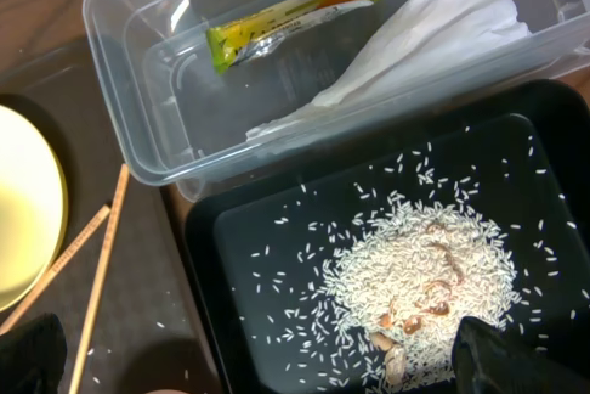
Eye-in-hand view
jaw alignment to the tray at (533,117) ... right 0.20 m; up 0.01 m
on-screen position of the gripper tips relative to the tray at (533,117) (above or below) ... below
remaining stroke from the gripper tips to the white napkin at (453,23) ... 0.23 m
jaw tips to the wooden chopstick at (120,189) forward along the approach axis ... 0.24 m
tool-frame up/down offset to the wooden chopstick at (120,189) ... down 0.05 m
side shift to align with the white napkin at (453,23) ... right 0.14 m
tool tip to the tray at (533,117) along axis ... 0.21 m
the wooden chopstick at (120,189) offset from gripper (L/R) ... left 0.11 m
